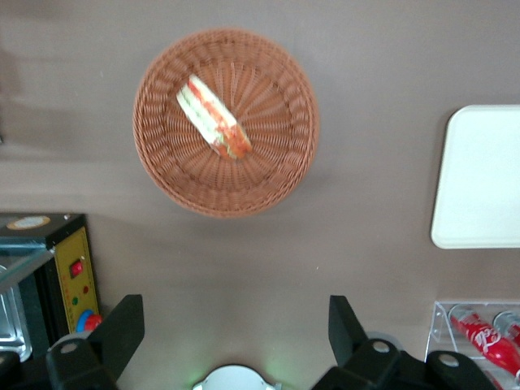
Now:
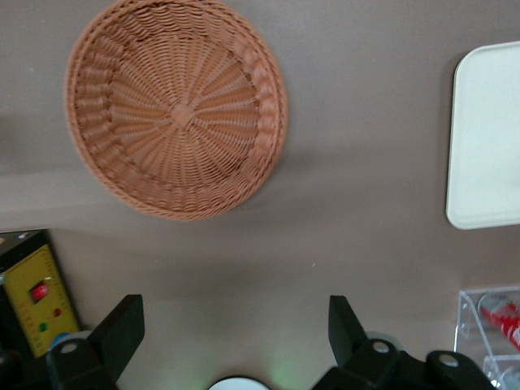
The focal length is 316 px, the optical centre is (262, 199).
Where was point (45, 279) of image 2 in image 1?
[81, 258]
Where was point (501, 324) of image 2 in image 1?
[466, 330]
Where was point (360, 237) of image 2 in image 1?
[359, 248]
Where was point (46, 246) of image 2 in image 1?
[83, 229]
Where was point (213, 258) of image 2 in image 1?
[231, 254]
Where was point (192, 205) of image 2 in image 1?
[226, 206]
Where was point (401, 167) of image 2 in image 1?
[399, 193]
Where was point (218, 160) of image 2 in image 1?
[252, 170]
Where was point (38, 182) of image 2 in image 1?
[86, 170]
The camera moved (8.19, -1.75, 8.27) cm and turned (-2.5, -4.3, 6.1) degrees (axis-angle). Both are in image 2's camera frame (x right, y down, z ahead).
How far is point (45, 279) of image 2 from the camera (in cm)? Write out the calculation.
Same point in image 1: (81, 258)
Lens distortion: small
Without the rotation = (81, 258) rotated by (2.5, 4.3, -6.1) degrees = (119, 259)
Disparity in x = 119 - 45 = 74 px
Pixels from centre = 119 - 262 = -143 px
Depth = (focal length * move right - pixels from centre * move ahead) / disparity = (316 * 8.19 - (-143) * 8.27) / 74 = (2588.04 - (-1182.61)) / 74 = 3770.65 / 74 = 51.0 cm
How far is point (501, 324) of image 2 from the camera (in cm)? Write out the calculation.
Same point in image 1: (466, 330)
Lens distortion: small
Without the rotation = (466, 330) rotated by (2.5, 4.3, -6.1) degrees = (511, 296)
Disparity in y = 296 - 324 = -28 px
Pixels from centre = 296 - 199 = 97 px
Depth = (focal length * move down - pixels from centre * move ahead) / disparity = (316 * (-1.75) - 97 * 8.27) / (-28) = (-553 - 802.19) / (-28) = -1355.19 / (-28) = 48.4 cm
